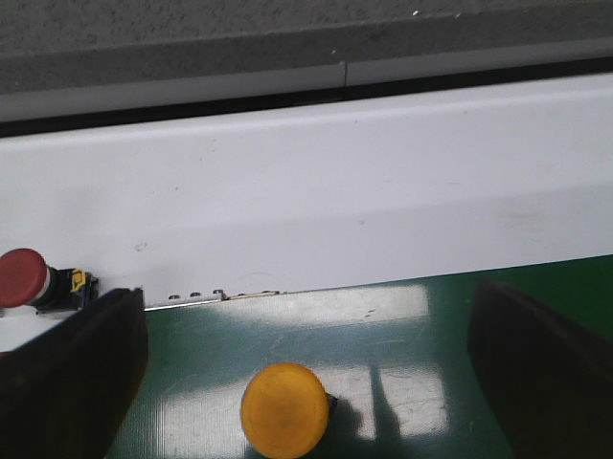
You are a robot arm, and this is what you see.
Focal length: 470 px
[request] Let me know the depth of pixel (268, 232). Reply in plain English.
[reply] The camera is separated from pixel (268, 232) by 37.7 centimeters.
[request] What distance separates pixel (89, 361) from pixel (347, 273)? Reply in plain English.
[reply] Measured in 3D, the distance from pixel (89, 361) to pixel (347, 273) is 29.3 centimeters.
[request] From the camera, how far is pixel (260, 195)? Reply in plain English.
[reply] In camera coordinates, pixel (260, 195) has a depth of 39.1 centimeters.
[request] How far off is pixel (136, 151) from whoever took this picture? Reply in plain English.
[reply] Pixel (136, 151) has a depth from the camera of 41.3 centimeters.
